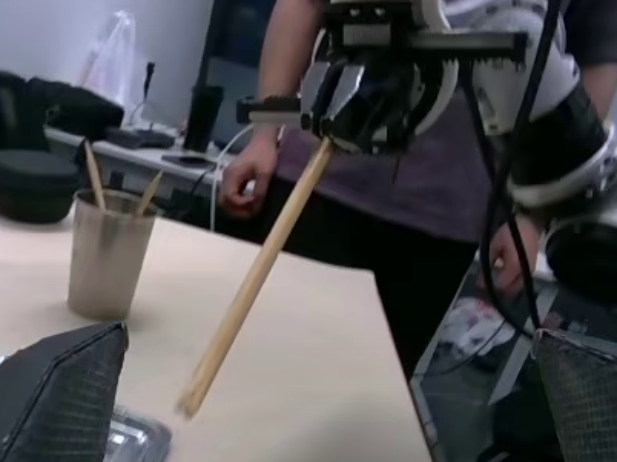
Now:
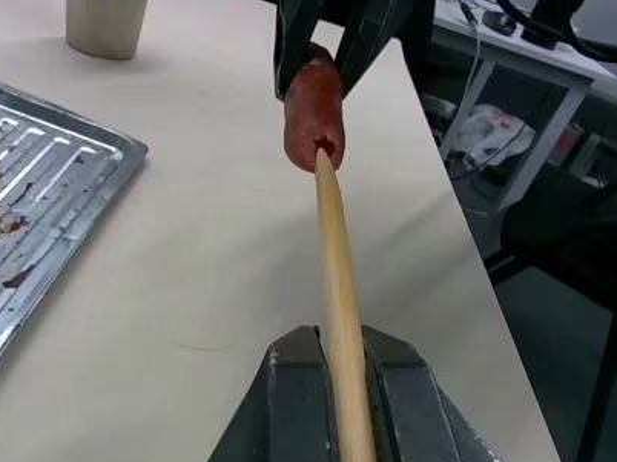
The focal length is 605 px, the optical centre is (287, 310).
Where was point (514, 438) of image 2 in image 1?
out of view
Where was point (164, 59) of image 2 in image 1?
[156, 315]
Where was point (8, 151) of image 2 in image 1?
hidden
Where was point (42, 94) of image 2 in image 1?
hidden
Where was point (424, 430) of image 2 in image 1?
on the gripper
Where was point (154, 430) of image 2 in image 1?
out of view
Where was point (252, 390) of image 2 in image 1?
on the gripper
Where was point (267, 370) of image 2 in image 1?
on the gripper
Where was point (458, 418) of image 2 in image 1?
on the gripper
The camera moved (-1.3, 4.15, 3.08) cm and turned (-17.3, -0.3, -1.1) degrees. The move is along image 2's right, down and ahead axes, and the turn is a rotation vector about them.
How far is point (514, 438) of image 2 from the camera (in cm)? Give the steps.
In image 1: out of view, so can't triangulate
Depth: about 24.2 cm
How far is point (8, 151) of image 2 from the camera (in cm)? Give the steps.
In image 1: hidden, so can't triangulate
Depth: about 28.0 cm
